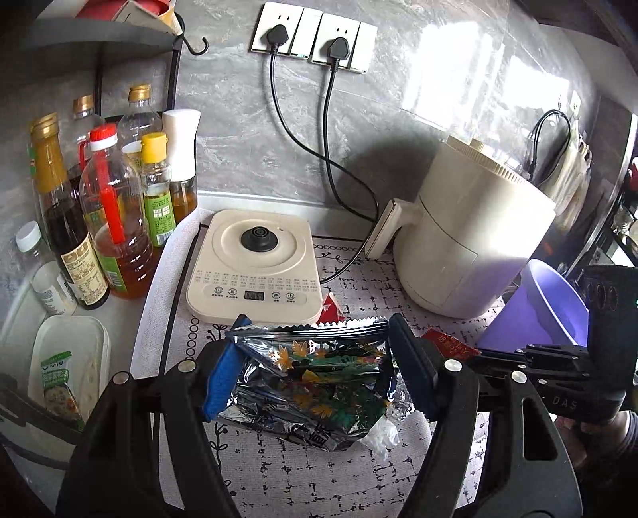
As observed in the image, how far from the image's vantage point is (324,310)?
0.994 feet

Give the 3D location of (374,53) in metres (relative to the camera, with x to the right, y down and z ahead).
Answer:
(0.088, -0.318, 0.281)

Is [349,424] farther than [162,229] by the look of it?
No

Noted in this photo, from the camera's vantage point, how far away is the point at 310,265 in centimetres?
35.4

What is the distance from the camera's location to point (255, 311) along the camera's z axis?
0.274 m

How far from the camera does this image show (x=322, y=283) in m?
0.372

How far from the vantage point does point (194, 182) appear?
1.089ft

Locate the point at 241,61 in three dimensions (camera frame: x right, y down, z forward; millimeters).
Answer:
(-114, -289, 267)

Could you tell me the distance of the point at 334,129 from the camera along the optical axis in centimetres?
36.7

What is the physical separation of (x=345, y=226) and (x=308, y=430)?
408mm

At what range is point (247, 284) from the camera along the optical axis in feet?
0.989

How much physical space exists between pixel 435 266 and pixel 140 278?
40.5 cm

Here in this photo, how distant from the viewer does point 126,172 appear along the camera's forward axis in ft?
0.624

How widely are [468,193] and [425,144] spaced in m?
0.188

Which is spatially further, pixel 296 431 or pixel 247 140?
pixel 247 140

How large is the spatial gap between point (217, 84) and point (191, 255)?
0.274 metres

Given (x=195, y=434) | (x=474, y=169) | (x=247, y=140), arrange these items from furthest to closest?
(x=247, y=140), (x=474, y=169), (x=195, y=434)

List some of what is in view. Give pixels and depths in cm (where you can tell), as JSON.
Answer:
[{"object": "purple bin", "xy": [546, 307]}, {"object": "crumpled foil snack bag", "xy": [314, 382], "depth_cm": 10.2}, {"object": "patterned mat", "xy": [359, 469]}, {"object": "cream air fryer", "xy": [471, 247], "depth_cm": 28.3}, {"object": "small red wrapper scrap", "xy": [330, 309], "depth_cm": 29.8}]
